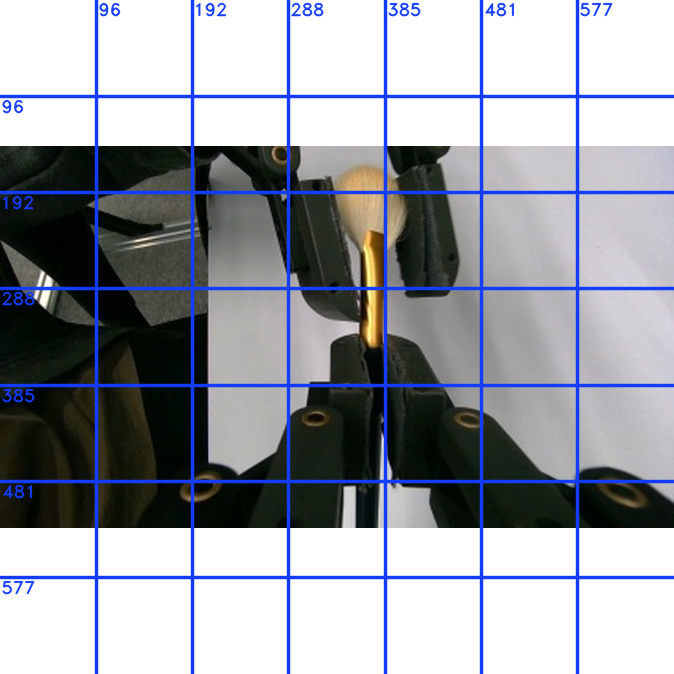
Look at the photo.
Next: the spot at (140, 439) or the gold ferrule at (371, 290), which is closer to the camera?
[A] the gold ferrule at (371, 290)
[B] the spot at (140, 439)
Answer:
A
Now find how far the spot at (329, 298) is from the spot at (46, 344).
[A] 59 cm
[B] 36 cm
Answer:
B
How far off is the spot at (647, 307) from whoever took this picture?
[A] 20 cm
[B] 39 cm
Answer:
A
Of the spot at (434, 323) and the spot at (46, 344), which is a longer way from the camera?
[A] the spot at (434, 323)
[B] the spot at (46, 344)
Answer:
B
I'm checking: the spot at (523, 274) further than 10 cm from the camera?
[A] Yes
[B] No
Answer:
A
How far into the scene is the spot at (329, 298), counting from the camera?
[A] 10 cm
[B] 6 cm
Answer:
A
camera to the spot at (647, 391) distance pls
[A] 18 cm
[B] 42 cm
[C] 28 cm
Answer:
A
